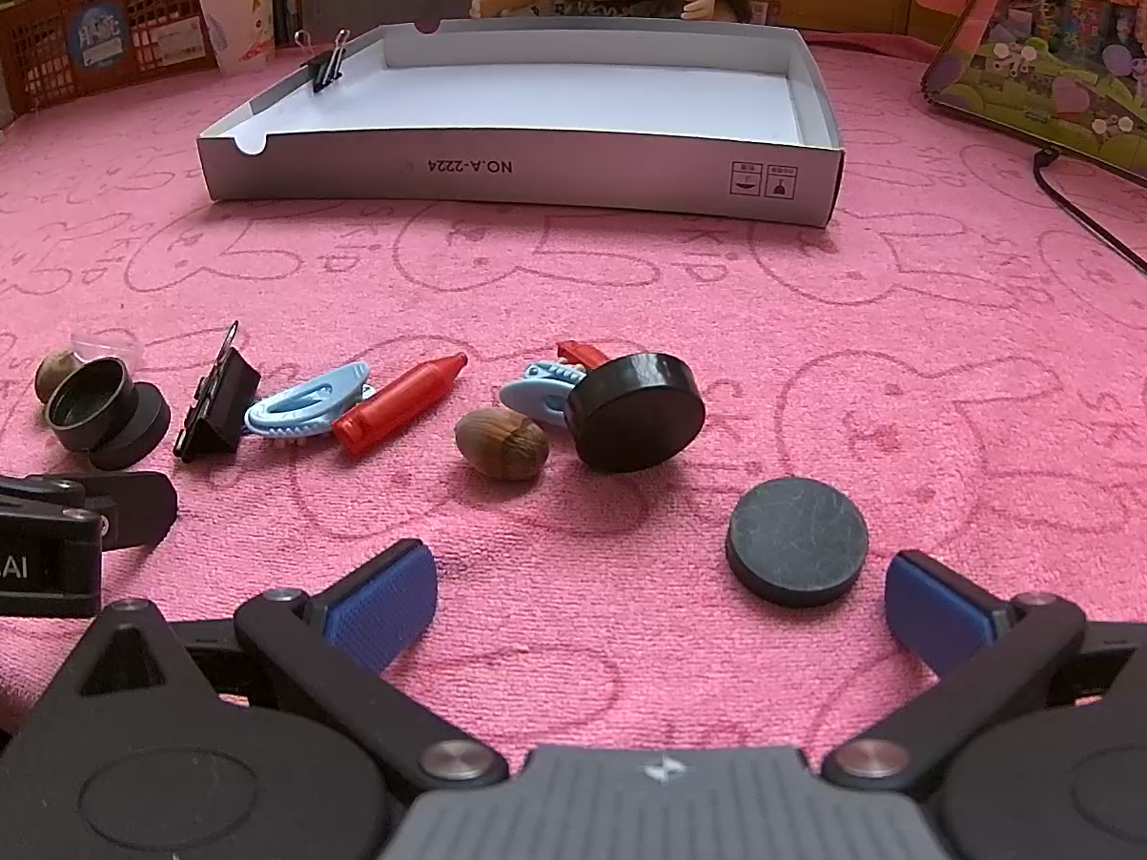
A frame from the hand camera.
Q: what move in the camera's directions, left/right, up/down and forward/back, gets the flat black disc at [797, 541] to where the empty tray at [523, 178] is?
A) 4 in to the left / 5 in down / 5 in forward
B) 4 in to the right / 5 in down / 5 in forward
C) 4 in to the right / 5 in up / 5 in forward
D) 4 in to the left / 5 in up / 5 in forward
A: D) 4 in to the left / 5 in up / 5 in forward
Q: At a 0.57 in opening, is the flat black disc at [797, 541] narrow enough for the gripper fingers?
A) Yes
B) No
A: B) No
